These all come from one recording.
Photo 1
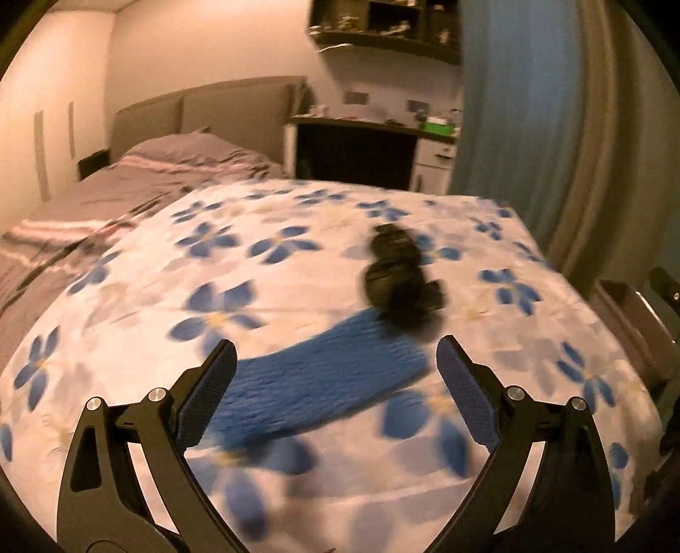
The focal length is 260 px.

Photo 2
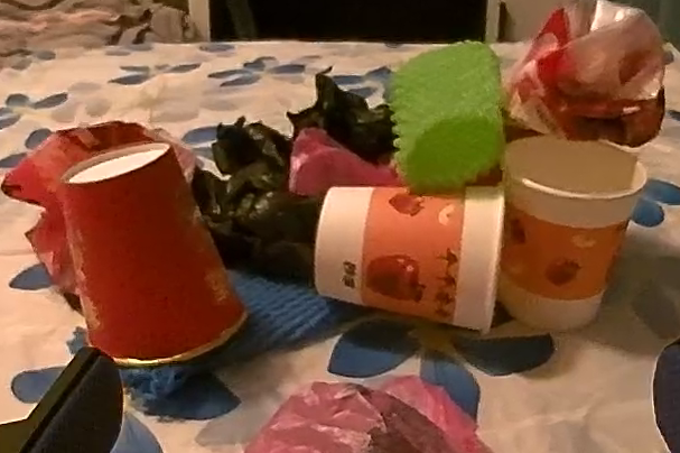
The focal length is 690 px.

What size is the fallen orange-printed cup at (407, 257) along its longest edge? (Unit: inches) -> Around 3.2 inches
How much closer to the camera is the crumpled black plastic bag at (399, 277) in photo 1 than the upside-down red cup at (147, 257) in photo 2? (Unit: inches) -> 2.4 inches
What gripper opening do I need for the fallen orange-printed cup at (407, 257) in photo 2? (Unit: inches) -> Around 2.2 inches
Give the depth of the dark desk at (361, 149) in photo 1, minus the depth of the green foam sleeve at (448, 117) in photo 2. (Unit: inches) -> 44.0 inches
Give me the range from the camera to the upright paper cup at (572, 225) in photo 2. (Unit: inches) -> Around 11.6 inches
